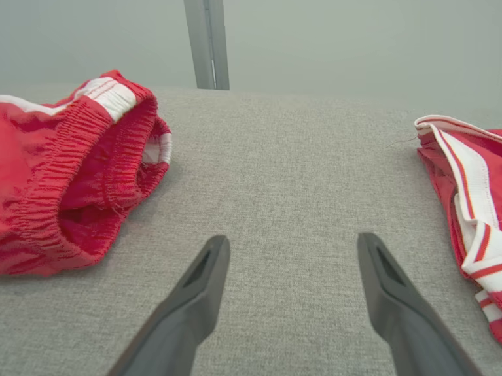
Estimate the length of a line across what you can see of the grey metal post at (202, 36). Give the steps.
Real size ≈ 7.3 cm
Edge pixels: (189, 38), (225, 35)
Apparent size = √((225 - 189)² + (38 - 35)²) = 36 px
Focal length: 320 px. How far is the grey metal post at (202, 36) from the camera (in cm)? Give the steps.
Depth = focal length · real size / apparent size = 320 · 7.3 / 36 = 64.9 cm
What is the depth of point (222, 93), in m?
0.387
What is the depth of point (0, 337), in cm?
14.8
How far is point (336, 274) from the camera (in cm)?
17.7
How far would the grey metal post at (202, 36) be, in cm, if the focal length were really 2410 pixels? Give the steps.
Depth = focal length · real size / apparent size = 2410 · 7.3 / 36 = 488.7 cm
